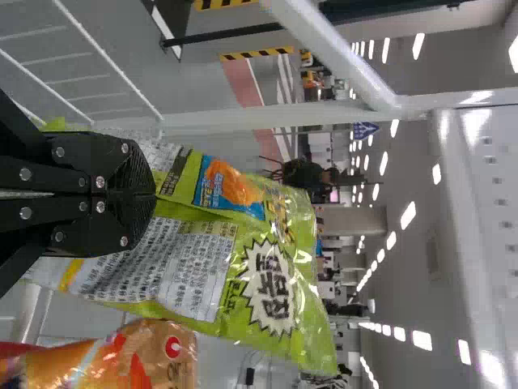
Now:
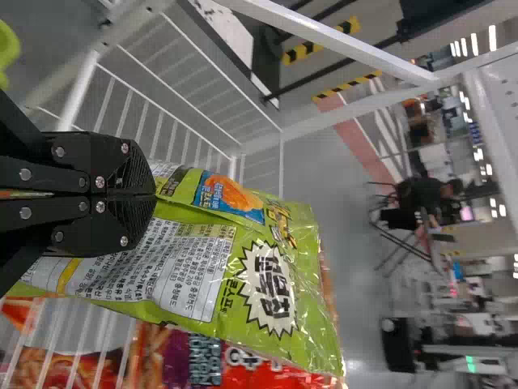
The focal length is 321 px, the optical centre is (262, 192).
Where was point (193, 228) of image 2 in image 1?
moved
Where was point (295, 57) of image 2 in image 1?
[209, 5]
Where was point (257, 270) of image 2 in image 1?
moved
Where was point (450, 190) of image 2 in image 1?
[327, 177]
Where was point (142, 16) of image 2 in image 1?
out of view
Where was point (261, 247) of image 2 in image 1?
moved
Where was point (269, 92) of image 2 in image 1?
[172, 37]
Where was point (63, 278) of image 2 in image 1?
moved
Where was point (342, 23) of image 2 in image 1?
out of view
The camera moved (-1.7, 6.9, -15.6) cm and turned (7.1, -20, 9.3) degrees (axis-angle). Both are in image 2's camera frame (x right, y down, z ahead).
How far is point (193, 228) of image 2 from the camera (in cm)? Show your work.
Same point in image 1: it moved, so can't triangulate
Depth by eye ~ 17.4 cm
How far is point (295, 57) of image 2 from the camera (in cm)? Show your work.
Same point in image 1: (209, 5)
Lens distortion: small
With the camera's turn undone = (209, 5) rotated by (-7.1, 20, -9.3) degrees = (297, 58)
Shift in x = 297 - 295 = 2 px, too small to triangulate
Depth by eye ~ 322.5 cm
